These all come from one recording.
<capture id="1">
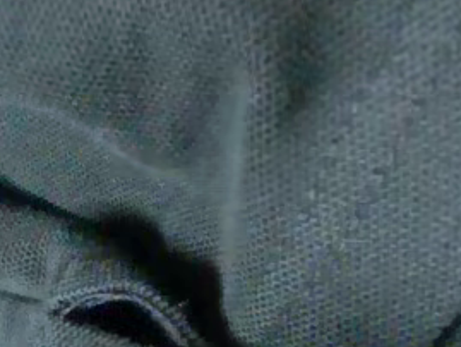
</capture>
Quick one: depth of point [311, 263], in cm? 6.5
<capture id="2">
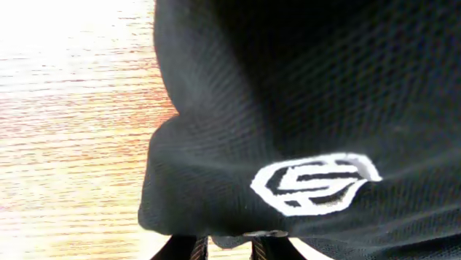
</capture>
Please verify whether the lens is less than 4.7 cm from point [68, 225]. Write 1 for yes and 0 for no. 0
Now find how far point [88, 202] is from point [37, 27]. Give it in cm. 7.2
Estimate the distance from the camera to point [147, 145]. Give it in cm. 8.3
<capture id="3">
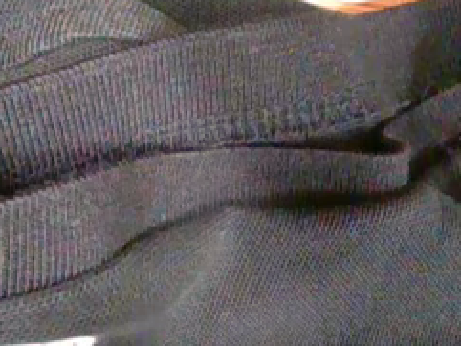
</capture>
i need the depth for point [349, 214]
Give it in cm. 14.8
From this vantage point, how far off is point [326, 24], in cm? 13.5
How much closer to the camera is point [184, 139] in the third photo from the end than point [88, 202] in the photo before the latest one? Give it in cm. 3.0
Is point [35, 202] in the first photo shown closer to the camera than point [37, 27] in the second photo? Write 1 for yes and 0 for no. 0
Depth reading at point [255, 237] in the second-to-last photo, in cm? 7.5
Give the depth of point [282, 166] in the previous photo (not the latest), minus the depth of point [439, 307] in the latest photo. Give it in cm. -9.1
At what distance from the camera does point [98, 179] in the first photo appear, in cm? 8.5
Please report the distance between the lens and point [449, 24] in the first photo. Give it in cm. 5.8
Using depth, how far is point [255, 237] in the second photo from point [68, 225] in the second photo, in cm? 9.2
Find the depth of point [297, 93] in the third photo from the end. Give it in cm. 6.3
